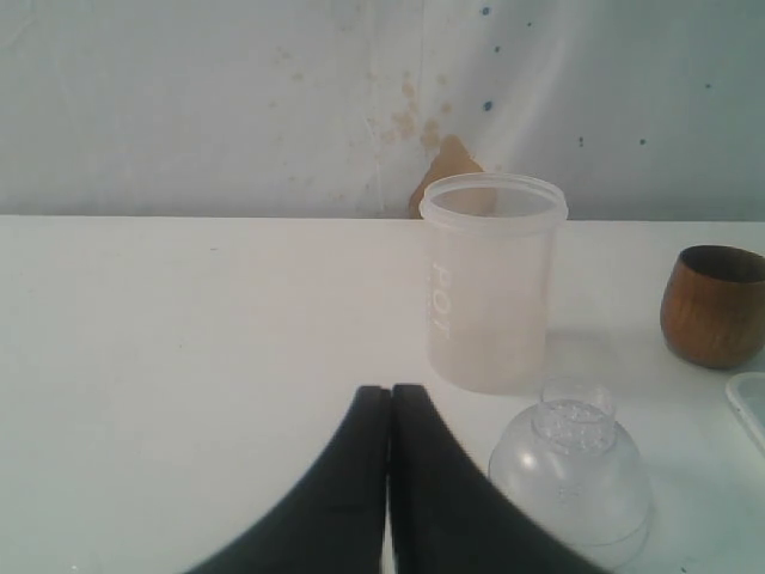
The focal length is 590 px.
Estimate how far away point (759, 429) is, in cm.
36.7
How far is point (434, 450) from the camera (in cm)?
8.8
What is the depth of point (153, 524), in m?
0.325
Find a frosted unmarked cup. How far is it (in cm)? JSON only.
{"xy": [490, 288], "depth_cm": 37.4}
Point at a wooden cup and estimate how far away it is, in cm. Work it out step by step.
Location: (715, 306)
Edges: (712, 245), (712, 368)
Apparent size = 368 - 245 = 123 px
Real size: about 9.1 cm
Distance from the camera = focal length * real size / apparent size = 590 * 9.1 / 123 = 43.7 cm
